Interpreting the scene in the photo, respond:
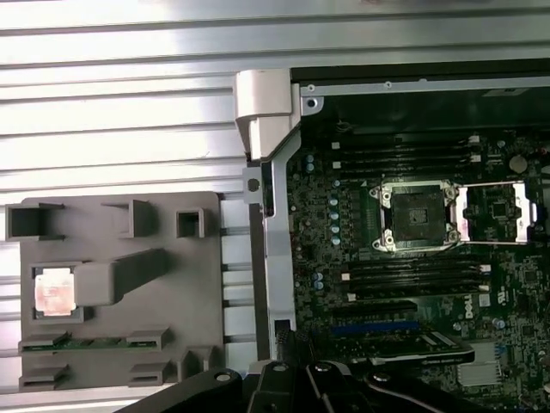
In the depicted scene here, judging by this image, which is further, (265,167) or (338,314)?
(338,314)

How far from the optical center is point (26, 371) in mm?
362

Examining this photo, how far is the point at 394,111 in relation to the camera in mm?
274

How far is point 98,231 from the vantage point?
370 millimetres

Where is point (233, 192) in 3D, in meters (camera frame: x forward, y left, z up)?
(0.382, 0.045, 0.021)

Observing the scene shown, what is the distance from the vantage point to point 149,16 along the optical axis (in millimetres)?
385

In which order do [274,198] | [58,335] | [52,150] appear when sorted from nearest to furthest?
[274,198] → [58,335] → [52,150]

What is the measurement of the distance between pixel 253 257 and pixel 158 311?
4.75 inches

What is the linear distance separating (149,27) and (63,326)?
346 mm

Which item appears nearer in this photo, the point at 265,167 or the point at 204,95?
the point at 265,167

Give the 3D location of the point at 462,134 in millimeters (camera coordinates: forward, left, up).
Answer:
(367, -205, 83)

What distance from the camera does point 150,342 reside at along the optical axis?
34.9 centimetres

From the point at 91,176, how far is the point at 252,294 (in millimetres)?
223

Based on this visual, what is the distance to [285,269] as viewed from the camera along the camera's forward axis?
21.0cm

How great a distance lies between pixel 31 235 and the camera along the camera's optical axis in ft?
1.167

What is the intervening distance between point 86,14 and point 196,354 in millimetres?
400

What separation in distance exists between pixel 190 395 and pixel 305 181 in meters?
0.287

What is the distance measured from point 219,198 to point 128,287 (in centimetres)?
14.8

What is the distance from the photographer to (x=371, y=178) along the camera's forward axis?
36.5 centimetres

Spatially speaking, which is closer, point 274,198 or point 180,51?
point 274,198

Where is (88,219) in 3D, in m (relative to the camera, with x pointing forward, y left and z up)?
(0.371, 0.204, -0.010)

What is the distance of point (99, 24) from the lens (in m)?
0.384

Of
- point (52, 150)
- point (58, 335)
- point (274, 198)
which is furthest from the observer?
point (52, 150)
